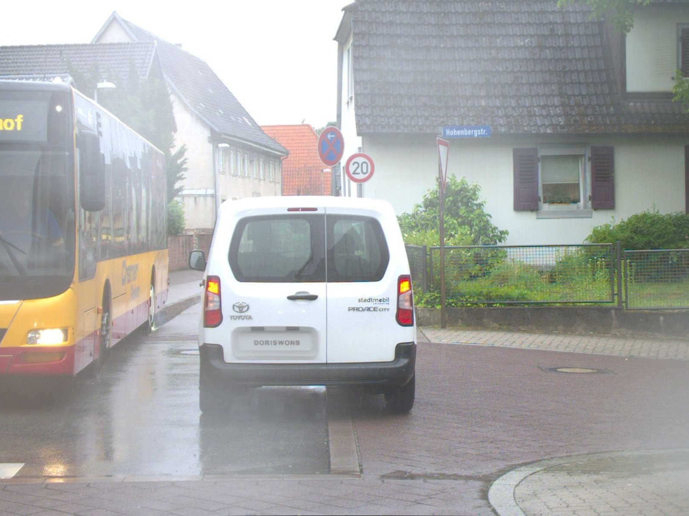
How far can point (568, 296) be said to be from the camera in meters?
24.2

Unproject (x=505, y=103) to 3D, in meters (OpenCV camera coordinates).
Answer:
(3.31, -3.15, 30.23)

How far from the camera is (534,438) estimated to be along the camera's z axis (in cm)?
1144

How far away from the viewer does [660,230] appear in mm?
26959

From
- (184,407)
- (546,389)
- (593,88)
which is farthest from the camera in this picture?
(593,88)

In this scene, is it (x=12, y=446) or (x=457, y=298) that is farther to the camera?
(x=457, y=298)

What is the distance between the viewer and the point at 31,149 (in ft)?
41.0

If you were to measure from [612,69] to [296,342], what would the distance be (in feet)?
67.3

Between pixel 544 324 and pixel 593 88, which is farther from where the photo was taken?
pixel 593 88

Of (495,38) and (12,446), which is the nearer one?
(12,446)

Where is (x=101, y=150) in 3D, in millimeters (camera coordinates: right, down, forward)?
(-2052, -902, 12459)

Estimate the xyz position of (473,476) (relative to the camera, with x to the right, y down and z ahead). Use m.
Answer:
(0.84, 1.42, 9.62)

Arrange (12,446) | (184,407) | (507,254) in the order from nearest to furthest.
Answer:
(184,407)
(12,446)
(507,254)

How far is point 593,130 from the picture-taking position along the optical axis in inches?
1161

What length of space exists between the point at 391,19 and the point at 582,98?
4.45 m

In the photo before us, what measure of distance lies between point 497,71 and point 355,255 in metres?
19.7

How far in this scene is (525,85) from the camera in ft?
100

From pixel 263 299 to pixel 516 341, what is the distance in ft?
25.3

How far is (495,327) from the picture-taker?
795 inches

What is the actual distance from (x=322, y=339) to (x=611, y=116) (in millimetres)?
19343

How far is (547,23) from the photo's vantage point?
31372mm

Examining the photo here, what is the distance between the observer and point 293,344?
11.7 m

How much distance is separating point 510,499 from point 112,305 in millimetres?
6348
